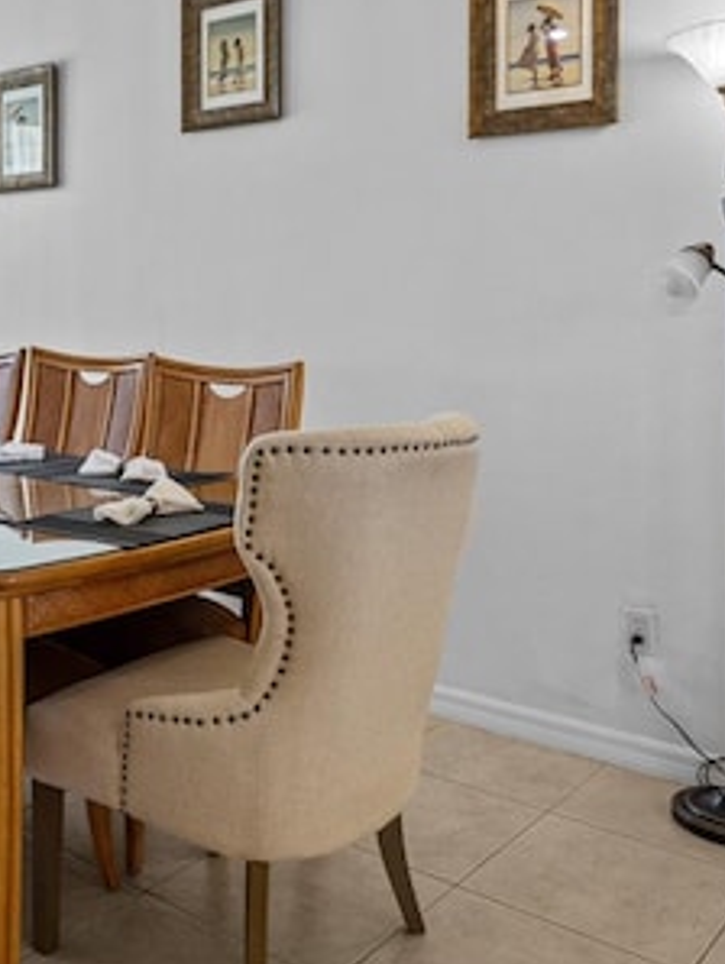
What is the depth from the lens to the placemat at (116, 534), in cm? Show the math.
Opposite edges: (34, 531), (232, 523)
Actual size across the line of sight ≈ 35.9 cm
Size in pixels = √((232 − 34)² + (531 − 523)²) = 198 px
Focal length ≈ 1120 px
Distance = focal length × actual size / size in pixels = 1120 × 35.9 / 198 = 203.1 cm
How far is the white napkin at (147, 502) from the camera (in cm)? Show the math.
Opposite edges: (92, 517), (193, 493)
Actual size across the line of sight ≈ 19.4 cm
Size in pixels = √((193 − 92)² + (517 − 493)²) = 104 px
Distance = focal length × actual size / size in pixels = 1120 × 19.4 / 104 = 208.9 cm
